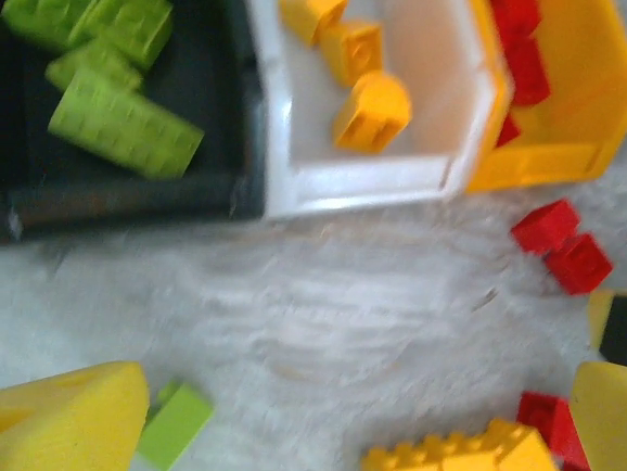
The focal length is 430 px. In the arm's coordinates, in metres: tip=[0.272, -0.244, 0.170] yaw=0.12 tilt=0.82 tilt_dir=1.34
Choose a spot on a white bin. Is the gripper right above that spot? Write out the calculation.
White bin: at (420, 2)
Spot straight below the gripper: (262, 372)
Error right in the image ≈ 0.074 m
Error up in the image ≈ 0.217 m
Image right, in the arm's axes = (cos(yaw), sin(yaw)) = (cos(0.12), sin(0.12)) = (0.993, 0.120)
Image up, in the arm's axes = (-sin(yaw), cos(yaw)) = (-0.120, 0.993)
Move = error right × image right + error up × image up = 0.074 × (0.993, 0.120) + 0.217 × (-0.120, 0.993) = (0.047, 0.224) m
Goal = tip + move = (0.272, -0.244) + (0.047, 0.224) = (0.319, -0.020) m
Distance to move = √(0.047² + 0.224²) = 0.229 m
Lined up (within 0.02 m)? 0.229 ≥ 0.02, so no
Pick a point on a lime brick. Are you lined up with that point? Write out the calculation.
Lime brick: at (106, 119)
Spot straight below the gripper: (262, 372)
Error right in the image ≈ -0.088 m
Error up in the image ≈ 0.118 m
Image right, in the arm's axes = (cos(yaw), sin(yaw)) = (cos(0.12), sin(0.12)) = (0.993, 0.120)
Image up, in the arm's axes = (-sin(yaw), cos(yaw)) = (-0.120, 0.993)
Move = error right × image right + error up × image up = -0.088 × (0.993, 0.120) + 0.118 × (-0.120, 0.993) = (-0.102, 0.107) m
Goal = tip + move = (0.272, -0.244) + (-0.102, 0.107) = (0.170, -0.137) m
Distance to move = √((-0.102)² + 0.107²) = 0.148 m
Lined up (within 0.02 m)? 0.148 ≥ 0.02, so no
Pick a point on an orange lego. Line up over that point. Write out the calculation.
Orange lego: at (350, 43)
Spot straight below the gripper: (262, 372)
Error right in the image ≈ 0.036 m
Error up in the image ≈ 0.194 m
Image right, in the arm's axes = (cos(yaw), sin(yaw)) = (cos(0.12), sin(0.12)) = (0.993, 0.120)
Image up, in the arm's axes = (-sin(yaw), cos(yaw)) = (-0.120, 0.993)
Move = error right × image right + error up × image up = 0.036 × (0.993, 0.120) + 0.194 × (-0.120, 0.993) = (0.012, 0.197) m
Goal = tip + move = (0.272, -0.244) + (0.012, 0.197) = (0.284, -0.047) m
Distance to move = √(0.012² + 0.197²) = 0.197 m
Lined up before moving (within 0.02 m)? 0.197 ≥ 0.02, so no
